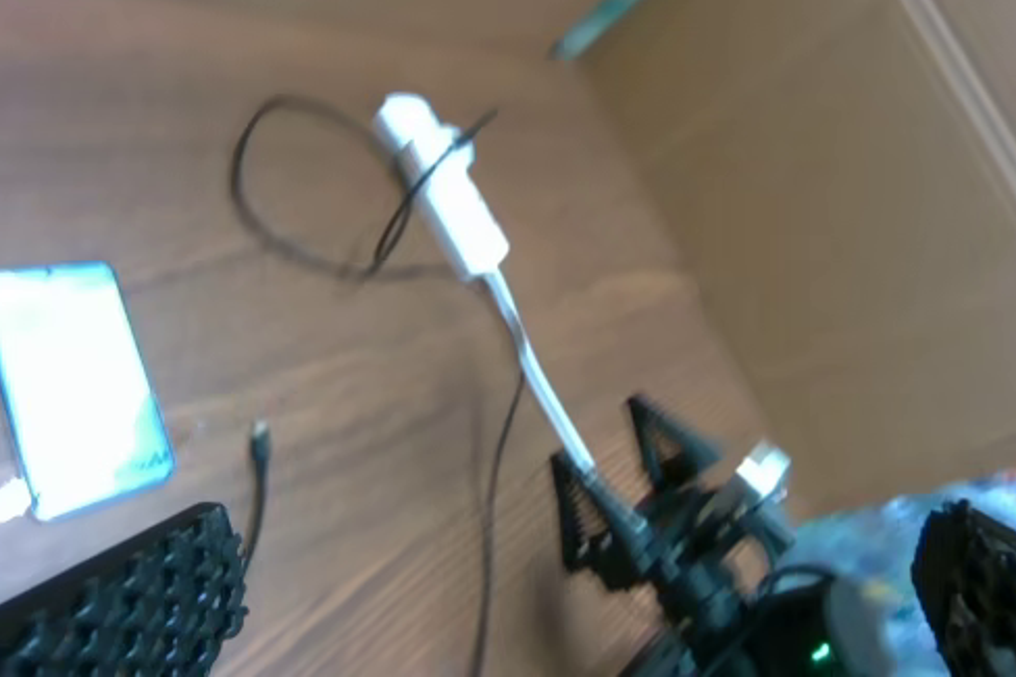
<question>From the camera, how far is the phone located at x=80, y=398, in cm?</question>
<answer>About 42.7 centimeters from the camera.</answer>
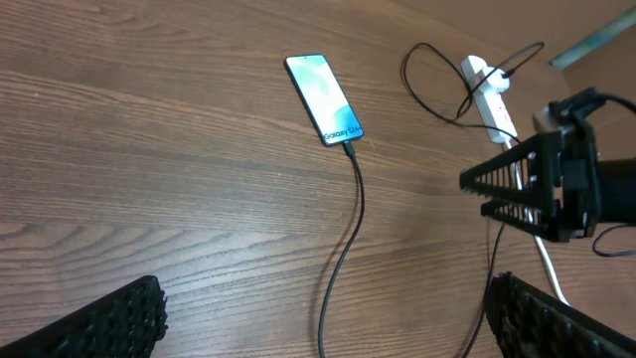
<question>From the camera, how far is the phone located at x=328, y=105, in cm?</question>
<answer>About 49.3 centimeters from the camera.</answer>
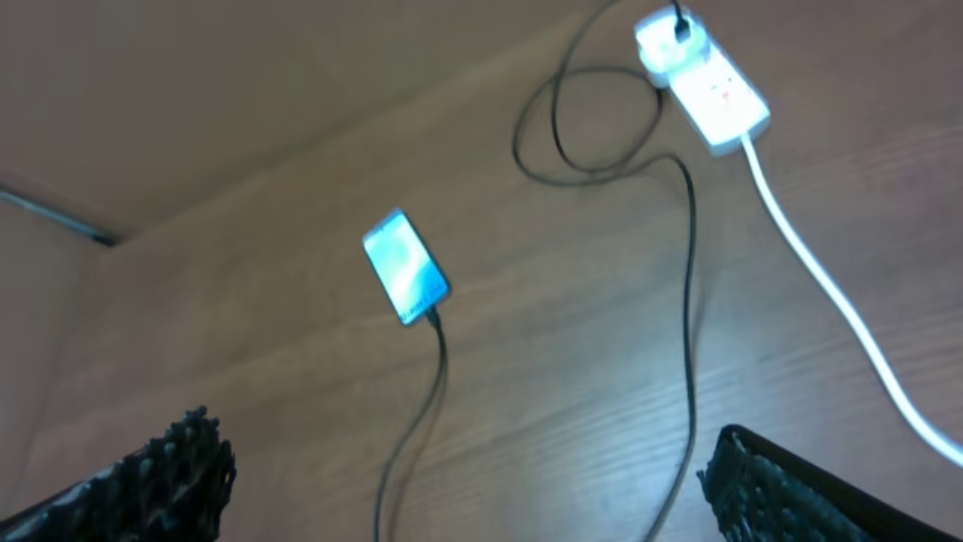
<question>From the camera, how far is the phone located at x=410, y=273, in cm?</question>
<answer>About 61.9 centimeters from the camera.</answer>
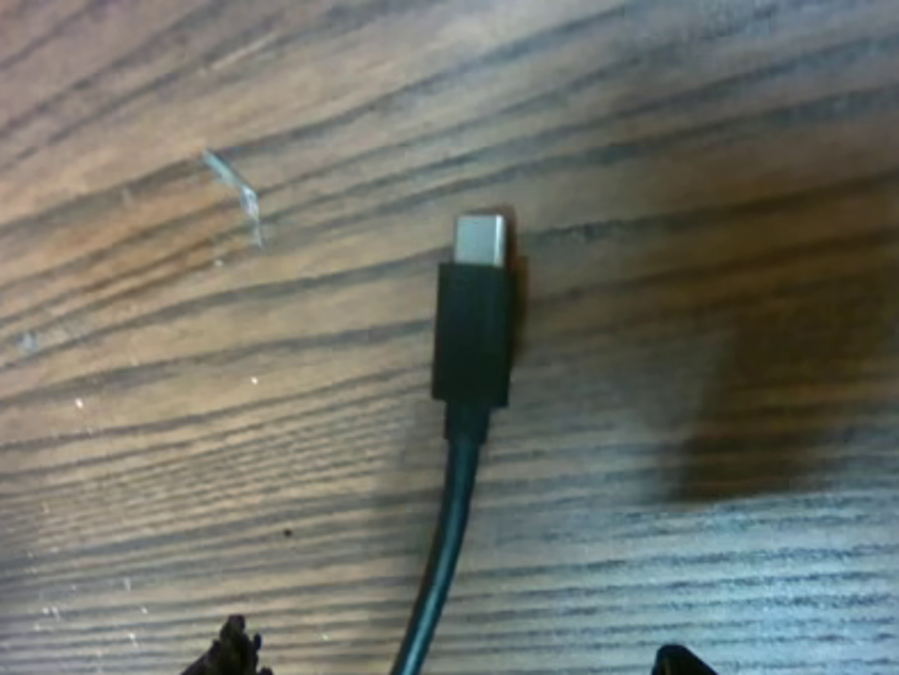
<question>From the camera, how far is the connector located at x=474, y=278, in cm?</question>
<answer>About 10.4 centimeters from the camera.</answer>
